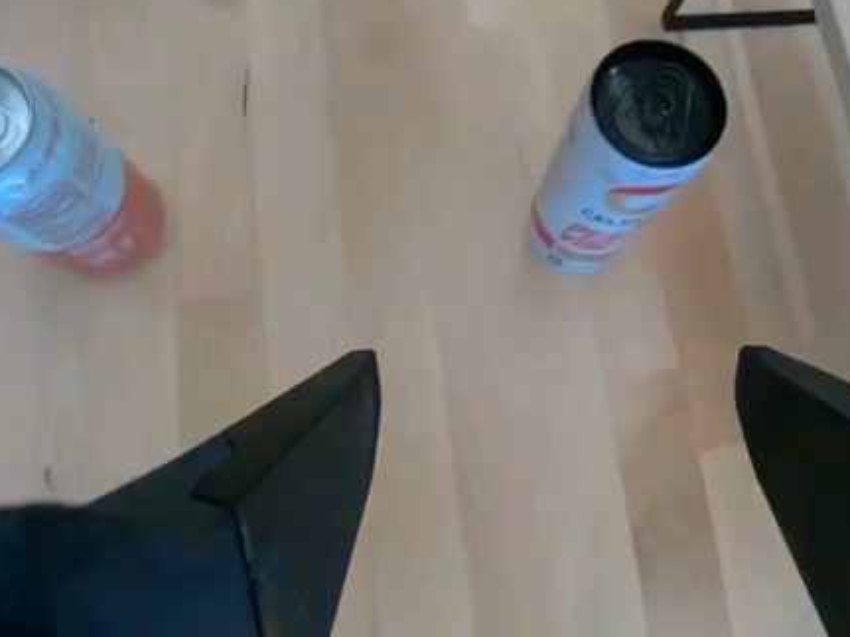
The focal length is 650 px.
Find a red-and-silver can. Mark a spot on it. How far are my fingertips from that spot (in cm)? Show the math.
Where the fingertips would meet: at (559, 391), depth ≈ 10.9 cm
Red-and-silver can: at (649, 113), depth ≈ 24.5 cm
Ahead = object depth - fingertip depth = 24.5 - 10.9 = 13.6 cm
Right of the fingertips ≈ 4.8 cm
Down from the fingertips ≈ -8.2 cm
Straight-line distance = √(ahead² + right² + down²) = √(13.6² + 4.8² + (-8.2)²) = 16.6 cm
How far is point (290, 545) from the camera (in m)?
0.072
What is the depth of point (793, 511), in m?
0.089
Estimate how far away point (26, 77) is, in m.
0.255
